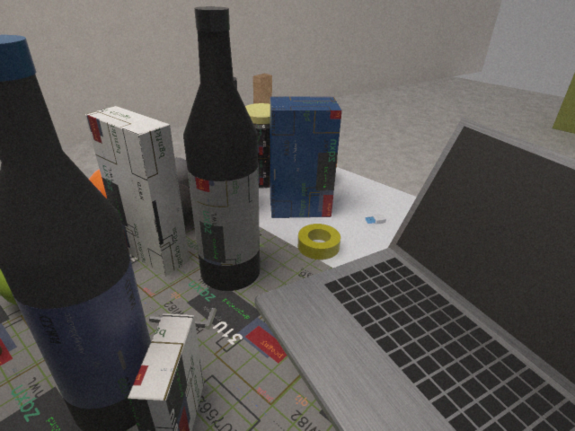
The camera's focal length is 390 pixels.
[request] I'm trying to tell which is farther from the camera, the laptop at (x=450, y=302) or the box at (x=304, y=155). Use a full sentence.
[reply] Looking at the laptop at (x=450, y=302) and the box at (x=304, y=155), the one further back is the box.
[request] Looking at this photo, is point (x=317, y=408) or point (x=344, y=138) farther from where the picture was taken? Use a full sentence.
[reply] From the camera's viewpoint, the farther of point (x=317, y=408) and point (x=344, y=138) is point (x=344, y=138).
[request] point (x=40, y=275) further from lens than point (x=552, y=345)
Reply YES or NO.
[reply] NO.
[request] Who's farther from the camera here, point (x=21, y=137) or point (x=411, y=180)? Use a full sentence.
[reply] Given point (x=21, y=137) and point (x=411, y=180), the farther one from the lens is point (x=411, y=180).
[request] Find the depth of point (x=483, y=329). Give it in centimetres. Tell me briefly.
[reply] The scene depth at point (x=483, y=329) is 42.1 cm.
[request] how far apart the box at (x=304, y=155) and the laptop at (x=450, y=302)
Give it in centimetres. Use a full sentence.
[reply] The distance separating the box at (x=304, y=155) and the laptop at (x=450, y=302) is roughly 26.9 cm.
